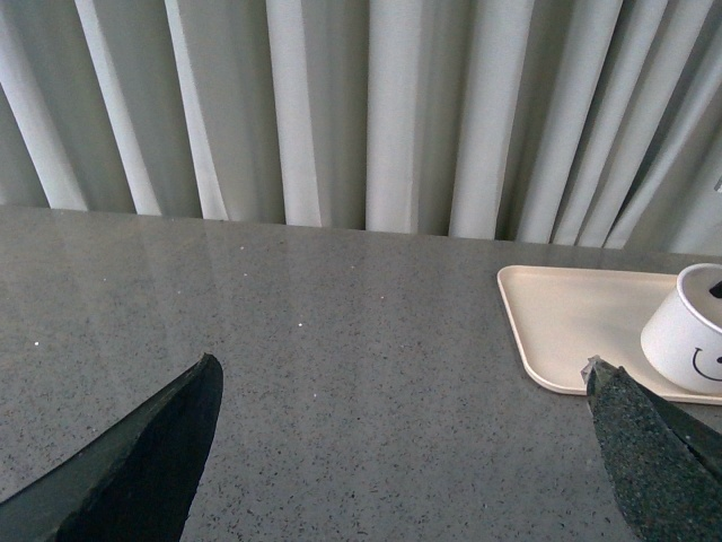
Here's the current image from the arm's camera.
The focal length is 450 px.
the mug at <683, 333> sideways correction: right by 0.28 m
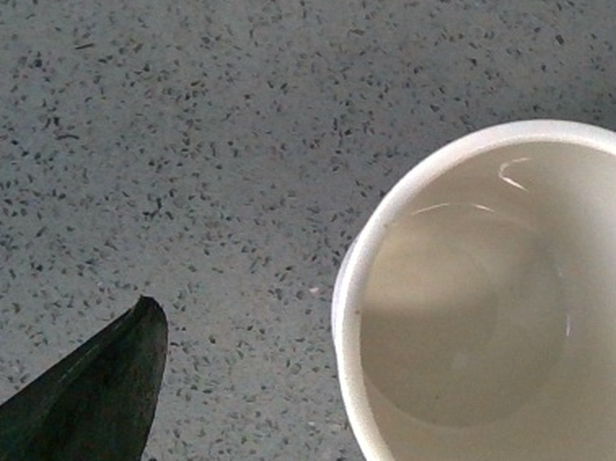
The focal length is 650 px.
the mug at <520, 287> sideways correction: right by 0.04 m
